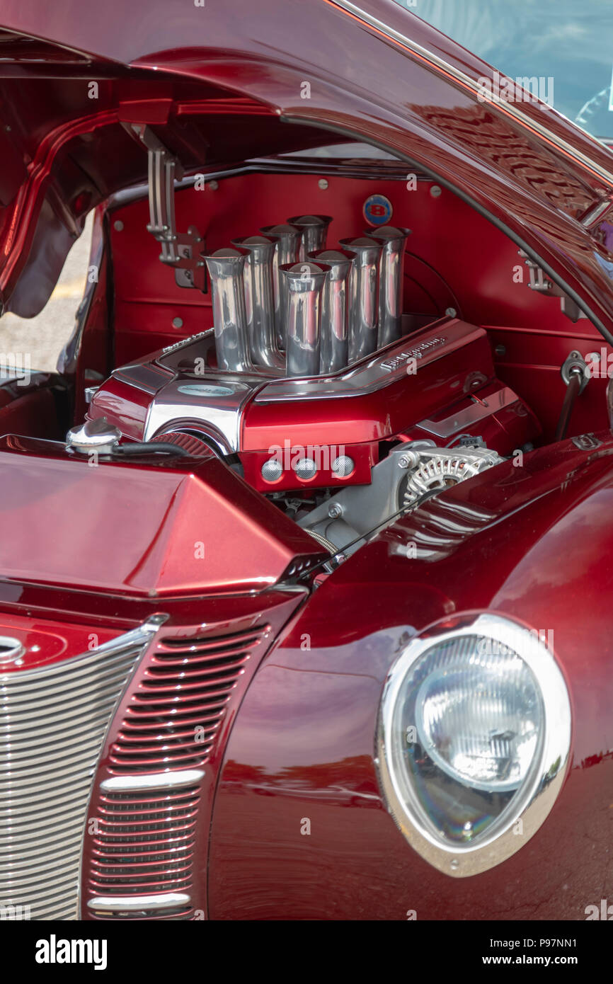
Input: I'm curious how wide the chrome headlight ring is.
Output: 20 cm.
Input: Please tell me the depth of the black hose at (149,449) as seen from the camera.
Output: 185 cm.
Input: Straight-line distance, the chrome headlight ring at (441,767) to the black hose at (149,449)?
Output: 59 cm.
